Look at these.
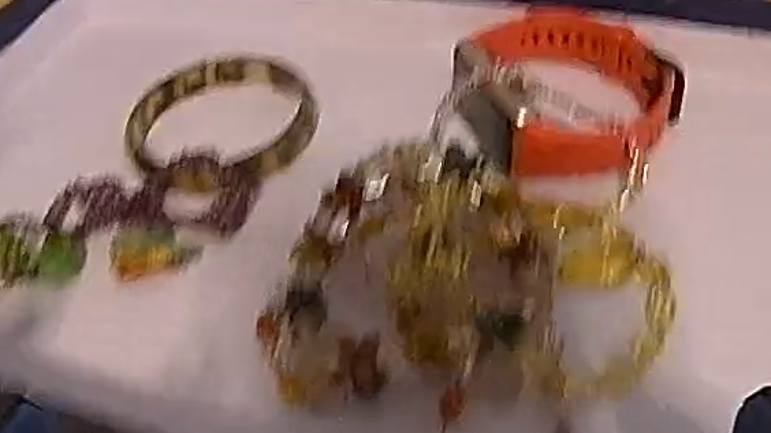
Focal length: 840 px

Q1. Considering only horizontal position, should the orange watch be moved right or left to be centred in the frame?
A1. left

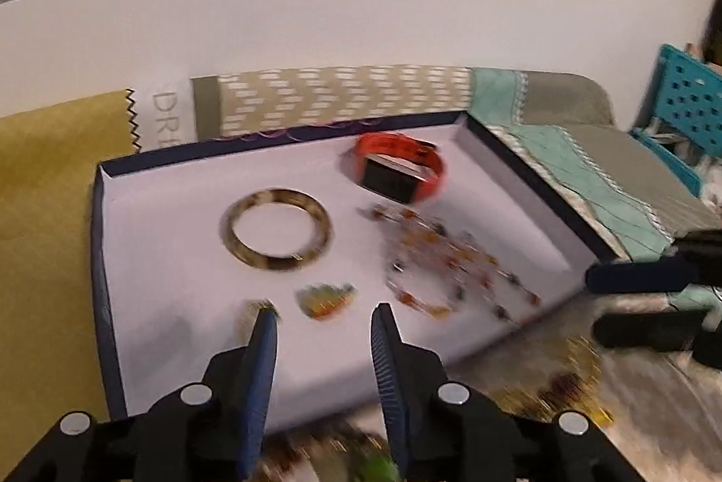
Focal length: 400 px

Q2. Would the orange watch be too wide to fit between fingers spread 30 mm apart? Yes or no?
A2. yes

